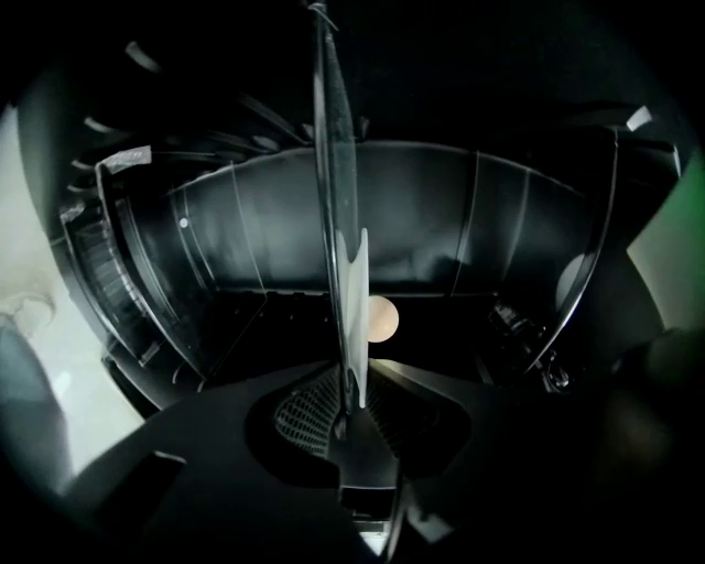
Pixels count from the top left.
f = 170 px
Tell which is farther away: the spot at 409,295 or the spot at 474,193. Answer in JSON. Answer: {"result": "spot at 409,295"}
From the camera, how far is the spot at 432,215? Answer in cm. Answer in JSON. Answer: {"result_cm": 26.1}
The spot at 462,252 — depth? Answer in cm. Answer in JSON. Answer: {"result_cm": 28.9}
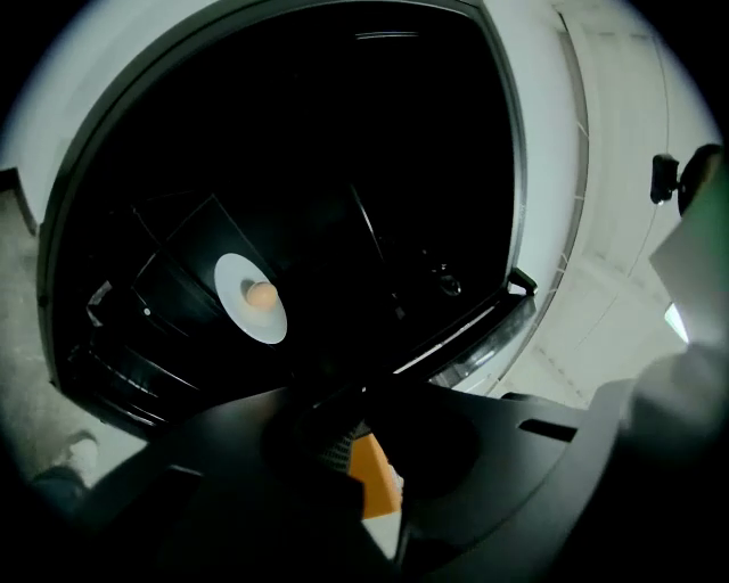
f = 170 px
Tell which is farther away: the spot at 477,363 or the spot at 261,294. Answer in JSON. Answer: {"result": "spot at 261,294"}
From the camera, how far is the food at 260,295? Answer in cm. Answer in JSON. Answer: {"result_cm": 23.6}
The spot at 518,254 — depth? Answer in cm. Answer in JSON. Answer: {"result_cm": 19.7}
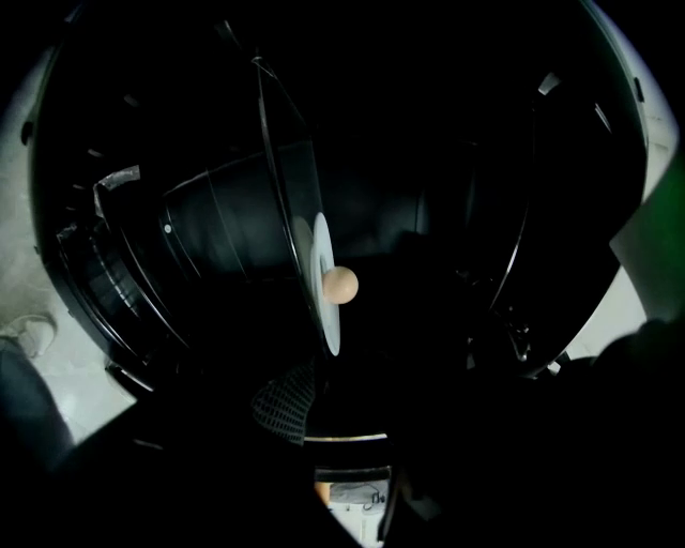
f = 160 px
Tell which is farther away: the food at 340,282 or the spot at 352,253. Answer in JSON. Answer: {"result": "spot at 352,253"}
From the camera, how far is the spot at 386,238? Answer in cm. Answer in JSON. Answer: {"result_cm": 34.9}
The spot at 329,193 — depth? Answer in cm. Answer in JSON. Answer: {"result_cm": 29.1}
